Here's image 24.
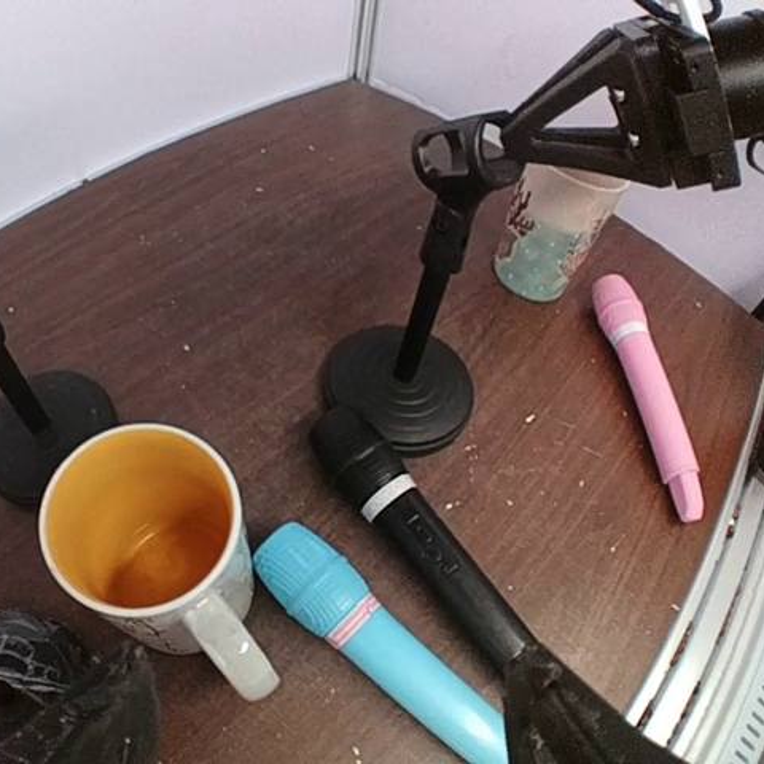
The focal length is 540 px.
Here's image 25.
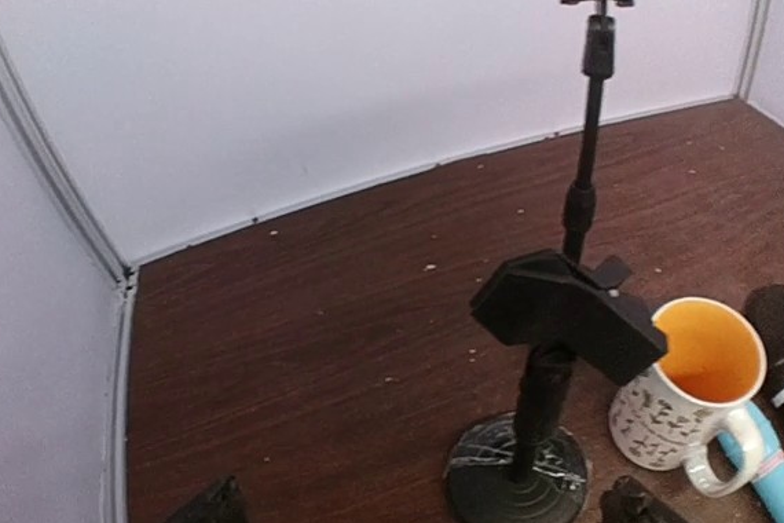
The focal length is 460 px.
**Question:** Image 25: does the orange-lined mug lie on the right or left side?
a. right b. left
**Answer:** a.

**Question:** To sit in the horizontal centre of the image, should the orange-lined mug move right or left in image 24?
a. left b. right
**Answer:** b.

